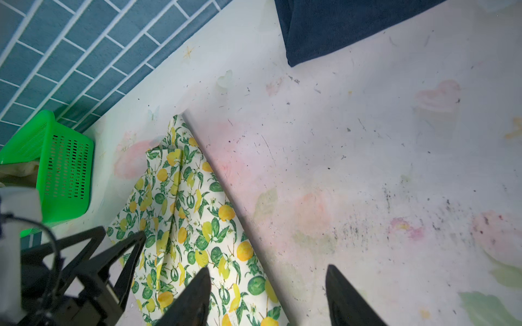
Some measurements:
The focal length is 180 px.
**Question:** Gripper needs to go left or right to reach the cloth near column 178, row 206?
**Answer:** left

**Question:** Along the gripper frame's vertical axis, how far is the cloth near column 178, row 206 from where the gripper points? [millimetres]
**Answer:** 105 mm down

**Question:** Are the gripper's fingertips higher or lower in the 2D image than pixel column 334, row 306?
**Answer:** higher

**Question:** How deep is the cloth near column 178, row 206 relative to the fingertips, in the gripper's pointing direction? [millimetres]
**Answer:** 187 mm

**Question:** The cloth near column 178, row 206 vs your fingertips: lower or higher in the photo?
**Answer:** higher

